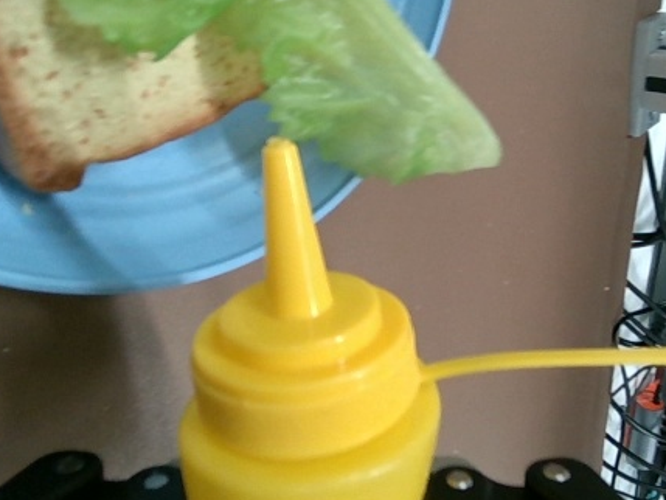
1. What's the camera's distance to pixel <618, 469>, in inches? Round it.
The depth is 26 in.
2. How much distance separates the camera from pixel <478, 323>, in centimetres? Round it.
Its depth is about 34 cm.
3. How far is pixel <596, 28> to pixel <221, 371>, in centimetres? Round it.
I'd say 33 cm.
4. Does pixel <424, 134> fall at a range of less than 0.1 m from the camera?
No
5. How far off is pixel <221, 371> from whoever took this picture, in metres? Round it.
It's roughly 0.10 m from the lens.
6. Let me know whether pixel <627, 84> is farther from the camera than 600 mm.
No
